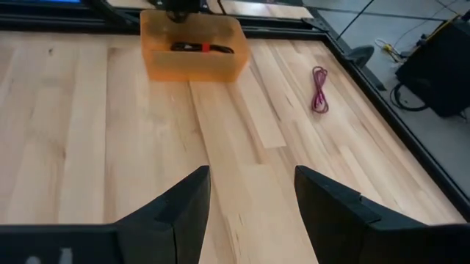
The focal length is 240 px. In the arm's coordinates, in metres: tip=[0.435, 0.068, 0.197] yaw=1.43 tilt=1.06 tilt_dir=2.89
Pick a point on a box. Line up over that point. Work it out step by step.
Box: at (192, 65)
Where the gripper would land: below the image
Offset right in the image ≈ -0.051 m
Offset up in the image ≈ 0.292 m
Image right, in the arm's axes = (cos(yaw), sin(yaw)) = (cos(1.43), sin(1.43)) = (0.140, 0.990)
Image up, in the arm's axes = (-sin(yaw), cos(yaw)) = (-0.990, 0.140)
Move = offset right · image right + offset up · image up = -0.051 · (0.140, 0.990) + 0.292 · (-0.990, 0.140) = (-0.296, -0.010) m
New position = tip + move = (0.435, 0.068) + (-0.296, -0.010) = (0.139, 0.058) m
Length of the move = √((-0.296)² + (-0.010)²) = 0.296 m
Lined up to begin with (within 0.02 m)? 0.296 ≥ 0.02, so no
